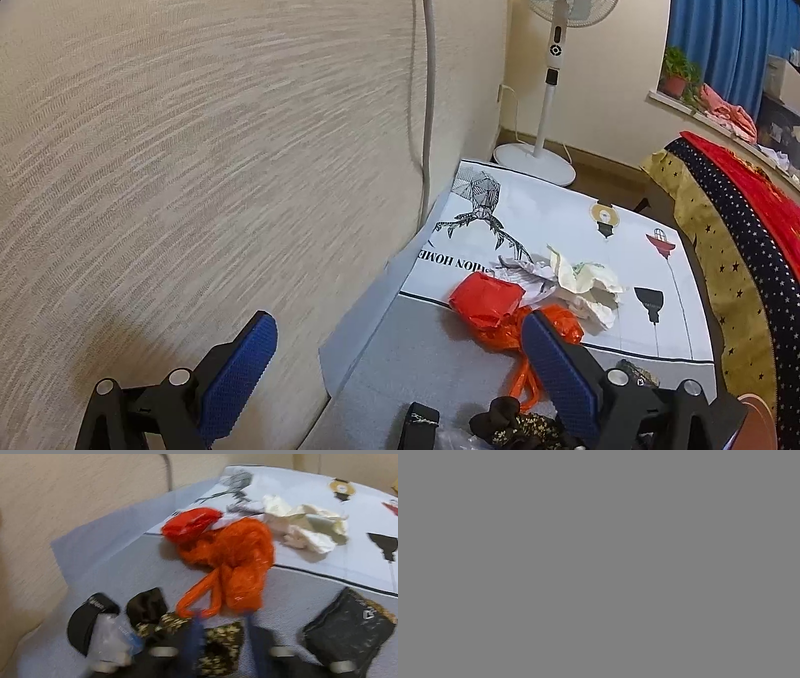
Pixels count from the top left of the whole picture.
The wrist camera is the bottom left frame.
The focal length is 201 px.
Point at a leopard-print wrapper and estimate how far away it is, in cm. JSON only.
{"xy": [219, 646], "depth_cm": 10.6}
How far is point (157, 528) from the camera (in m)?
0.310
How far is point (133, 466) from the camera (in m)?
0.252
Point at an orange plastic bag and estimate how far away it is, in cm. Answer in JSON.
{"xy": [235, 554], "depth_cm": 17.9}
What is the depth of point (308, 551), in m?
0.224
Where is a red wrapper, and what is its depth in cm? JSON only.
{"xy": [190, 522], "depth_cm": 21.4}
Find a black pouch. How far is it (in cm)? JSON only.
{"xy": [350, 632], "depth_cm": 13.5}
